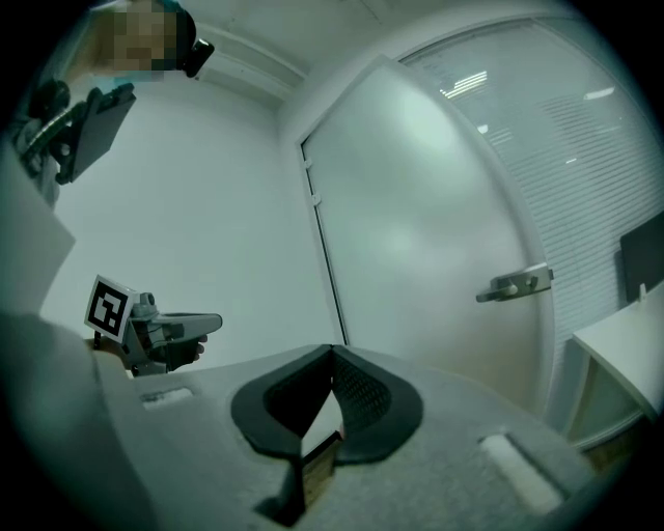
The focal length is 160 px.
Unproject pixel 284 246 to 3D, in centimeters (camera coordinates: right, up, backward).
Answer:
(-33.2, 12.8, -100.2)

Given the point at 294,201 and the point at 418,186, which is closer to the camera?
the point at 418,186

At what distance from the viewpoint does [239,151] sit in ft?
3.030

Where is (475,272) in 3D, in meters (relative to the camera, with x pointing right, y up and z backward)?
(0.478, -0.022, -0.427)

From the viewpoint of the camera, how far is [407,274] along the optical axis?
596 mm

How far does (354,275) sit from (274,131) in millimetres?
1716

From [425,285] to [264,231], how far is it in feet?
3.022

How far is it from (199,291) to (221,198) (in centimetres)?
55.3

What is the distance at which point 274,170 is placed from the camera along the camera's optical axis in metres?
1.133

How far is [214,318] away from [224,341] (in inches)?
21.95

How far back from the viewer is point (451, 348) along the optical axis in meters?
0.468

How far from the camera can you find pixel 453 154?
439 mm

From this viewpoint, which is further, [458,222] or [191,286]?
[191,286]

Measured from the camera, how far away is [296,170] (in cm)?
107.0

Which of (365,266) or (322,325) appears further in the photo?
(322,325)

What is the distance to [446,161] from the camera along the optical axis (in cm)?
46.2

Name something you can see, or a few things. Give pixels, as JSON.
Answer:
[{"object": "handle", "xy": [516, 283]}]

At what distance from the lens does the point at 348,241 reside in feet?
2.608
